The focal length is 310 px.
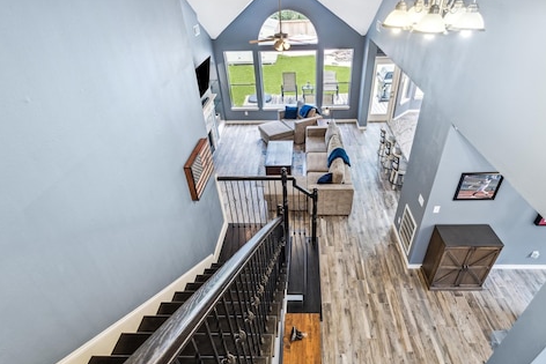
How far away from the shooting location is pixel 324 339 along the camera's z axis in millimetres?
4142

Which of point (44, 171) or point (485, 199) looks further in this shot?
point (485, 199)

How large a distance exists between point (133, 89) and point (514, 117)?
319 centimetres

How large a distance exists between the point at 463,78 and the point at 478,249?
2.48m

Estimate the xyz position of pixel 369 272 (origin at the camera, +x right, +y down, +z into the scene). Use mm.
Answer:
(1664, 1544, 5078)

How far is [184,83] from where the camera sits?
3.67 meters

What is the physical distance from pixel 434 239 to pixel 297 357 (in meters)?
2.67

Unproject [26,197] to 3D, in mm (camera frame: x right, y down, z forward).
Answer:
(-1289, 83, 1703)

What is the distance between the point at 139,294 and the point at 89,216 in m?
0.92

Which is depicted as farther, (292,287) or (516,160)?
(292,287)

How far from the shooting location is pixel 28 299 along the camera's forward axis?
68.6 inches

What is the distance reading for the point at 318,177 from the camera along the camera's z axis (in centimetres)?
693

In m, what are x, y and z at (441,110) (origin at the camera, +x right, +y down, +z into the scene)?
(2.14, -0.90, 3.74)

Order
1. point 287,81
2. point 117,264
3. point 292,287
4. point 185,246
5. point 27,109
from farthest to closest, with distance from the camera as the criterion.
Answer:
point 287,81, point 292,287, point 185,246, point 117,264, point 27,109

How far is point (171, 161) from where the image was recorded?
3.25m

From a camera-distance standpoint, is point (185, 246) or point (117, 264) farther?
point (185, 246)

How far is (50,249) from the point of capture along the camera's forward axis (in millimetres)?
1849

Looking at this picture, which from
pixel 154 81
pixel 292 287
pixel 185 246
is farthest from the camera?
pixel 292 287

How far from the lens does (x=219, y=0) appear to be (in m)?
7.63

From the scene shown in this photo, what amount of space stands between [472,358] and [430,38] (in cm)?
425

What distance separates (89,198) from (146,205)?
64cm

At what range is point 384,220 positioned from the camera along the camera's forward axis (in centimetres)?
614

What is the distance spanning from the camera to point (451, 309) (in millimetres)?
4436
